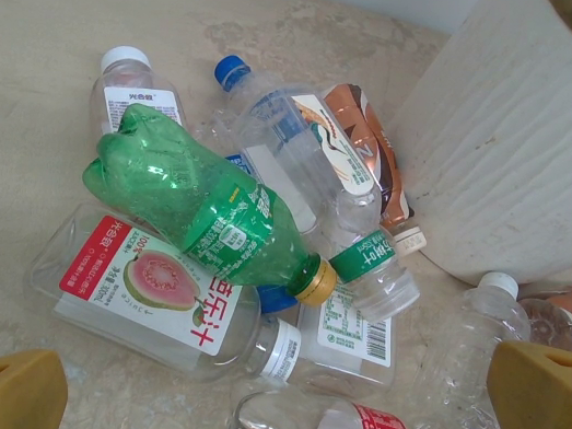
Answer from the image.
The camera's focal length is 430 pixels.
Question: How far back from the green bottle at (197, 205) is the crushed brown-labelled bottle at (378, 148) along the optical axis?
a: 14.8 centimetres b: 58.9 centimetres c: 23.4 centimetres d: 37.1 centimetres
Answer: a

Question: Taking depth into account, what's the distance between the spot at (130, 184) and the spot at (108, 298)?
a: 11.6 centimetres b: 40.3 centimetres c: 21.6 centimetres d: 6.2 centimetres
Answer: d

Question: What is the depth value of the guava-labelled bottle at (142, 288)?
a: 76.0 centimetres b: 23.3 centimetres c: 12.9 centimetres d: 42.1 centimetres
Answer: b

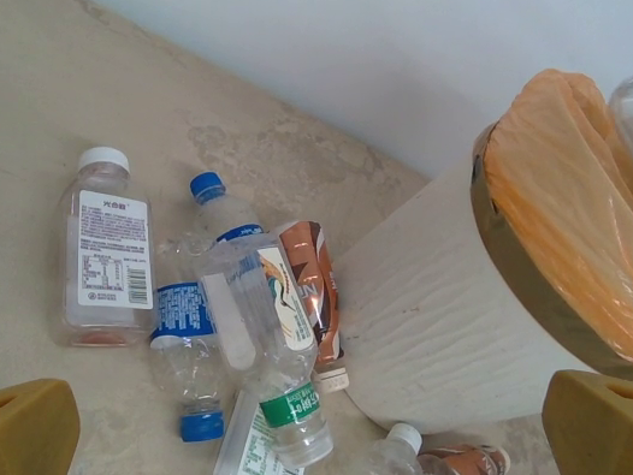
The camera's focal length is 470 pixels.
Question: How far back from the squat white-capped bottle at (105, 245) is the spot at (415, 254) along the optical axis?
a: 3.4 centimetres b: 7.1 centimetres c: 10.1 centimetres d: 4.9 centimetres
Answer: b

Question: Taking depth into account, what's the distance between the spot at (415, 254) and the squat white-capped bottle at (105, 245)?
a: 53.0 centimetres b: 24.9 centimetres c: 112.8 centimetres
Answer: b

Question: What is the depth value of the spot at (141, 352)?
a: 35.7 centimetres b: 59.4 centimetres
Answer: a

